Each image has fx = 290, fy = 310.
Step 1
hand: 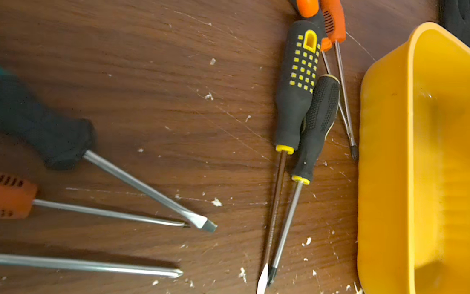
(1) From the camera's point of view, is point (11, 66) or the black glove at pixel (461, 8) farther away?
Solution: The black glove at pixel (461, 8) is deeper.
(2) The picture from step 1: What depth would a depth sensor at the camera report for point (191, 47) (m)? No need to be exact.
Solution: The depth is 0.21 m.
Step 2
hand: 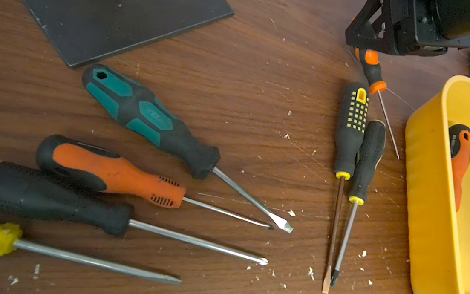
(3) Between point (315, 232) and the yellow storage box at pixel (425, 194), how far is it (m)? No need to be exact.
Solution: Roughly 0.12 m in a straight line.
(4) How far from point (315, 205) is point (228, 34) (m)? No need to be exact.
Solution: Roughly 0.17 m in a straight line.
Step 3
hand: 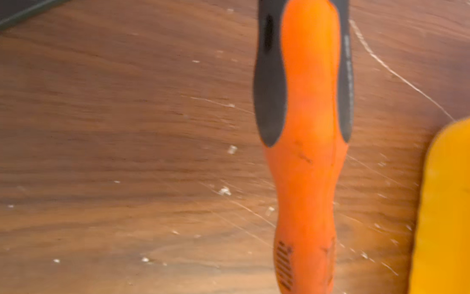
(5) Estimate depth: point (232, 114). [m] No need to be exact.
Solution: Maybe 0.18 m.
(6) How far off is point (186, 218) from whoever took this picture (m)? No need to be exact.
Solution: 0.18 m or so.
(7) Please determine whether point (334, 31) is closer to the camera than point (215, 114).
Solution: Yep
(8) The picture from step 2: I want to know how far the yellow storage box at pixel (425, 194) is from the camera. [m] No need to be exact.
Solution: It's about 0.24 m away.
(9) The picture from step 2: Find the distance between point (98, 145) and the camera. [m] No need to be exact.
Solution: Roughly 0.23 m from the viewpoint.
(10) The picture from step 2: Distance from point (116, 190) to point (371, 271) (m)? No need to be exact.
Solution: About 0.22 m.
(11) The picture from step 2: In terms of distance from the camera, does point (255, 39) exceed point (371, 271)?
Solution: Yep
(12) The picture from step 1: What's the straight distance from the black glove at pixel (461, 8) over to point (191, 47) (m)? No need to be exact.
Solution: Straight line: 0.39 m.
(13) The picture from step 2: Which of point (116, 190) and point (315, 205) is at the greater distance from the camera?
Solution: Point (315, 205), I'd say.
